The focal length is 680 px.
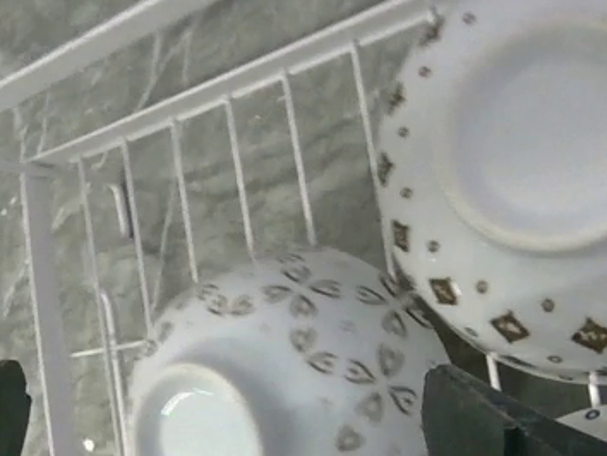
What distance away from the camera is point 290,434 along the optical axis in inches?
6.88

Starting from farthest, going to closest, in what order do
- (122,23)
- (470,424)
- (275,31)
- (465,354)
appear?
(275,31), (465,354), (122,23), (470,424)

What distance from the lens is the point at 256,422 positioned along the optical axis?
17.1 cm

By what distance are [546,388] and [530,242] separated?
11.4 centimetres

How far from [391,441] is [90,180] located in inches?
9.04

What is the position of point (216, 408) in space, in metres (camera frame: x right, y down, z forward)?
(-0.024, 0.049, 0.178)

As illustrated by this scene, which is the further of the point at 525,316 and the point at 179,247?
the point at 179,247

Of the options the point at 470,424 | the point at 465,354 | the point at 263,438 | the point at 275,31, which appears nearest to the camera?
the point at 470,424

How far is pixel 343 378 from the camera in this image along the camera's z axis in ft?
0.596

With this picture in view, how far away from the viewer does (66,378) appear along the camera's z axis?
286 mm

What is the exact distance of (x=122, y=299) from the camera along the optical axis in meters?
0.336

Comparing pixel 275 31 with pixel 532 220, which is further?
pixel 275 31

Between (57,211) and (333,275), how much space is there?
0.701 ft

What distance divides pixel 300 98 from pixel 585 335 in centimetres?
17.1

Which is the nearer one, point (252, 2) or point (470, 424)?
point (470, 424)

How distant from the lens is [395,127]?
177 millimetres

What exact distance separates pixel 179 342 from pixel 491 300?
9.1 centimetres

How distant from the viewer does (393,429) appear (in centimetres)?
18.1

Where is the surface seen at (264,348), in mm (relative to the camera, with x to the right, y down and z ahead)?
(-11, 34, 184)

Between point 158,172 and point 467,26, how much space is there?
196 mm

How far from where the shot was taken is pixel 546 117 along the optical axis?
14.6 centimetres

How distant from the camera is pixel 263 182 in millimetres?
298

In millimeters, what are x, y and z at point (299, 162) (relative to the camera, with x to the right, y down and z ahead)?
(-2, -24, 256)
